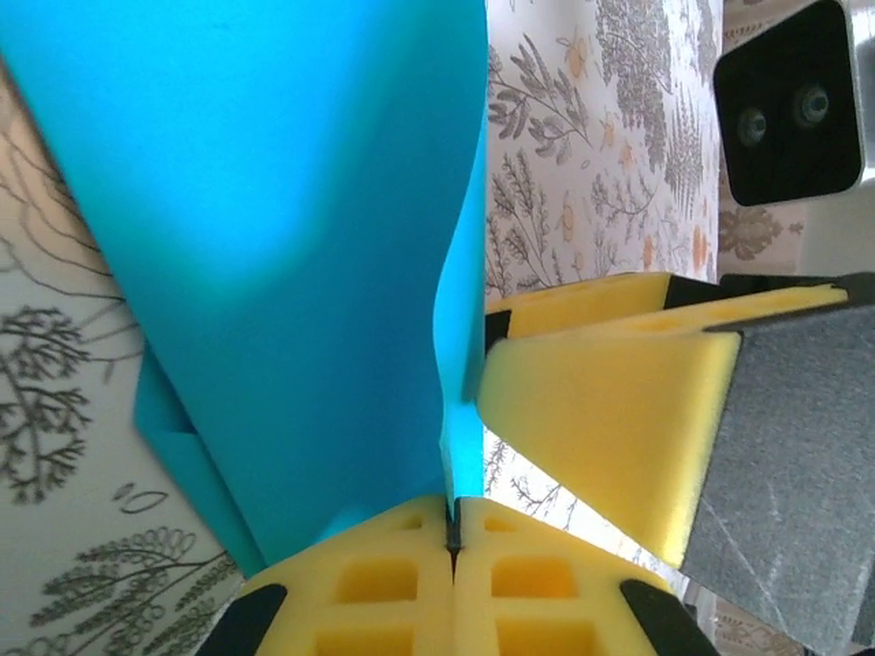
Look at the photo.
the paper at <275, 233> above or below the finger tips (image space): above
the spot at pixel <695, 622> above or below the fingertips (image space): below
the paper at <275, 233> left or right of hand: left
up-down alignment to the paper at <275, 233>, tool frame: 48 millimetres up
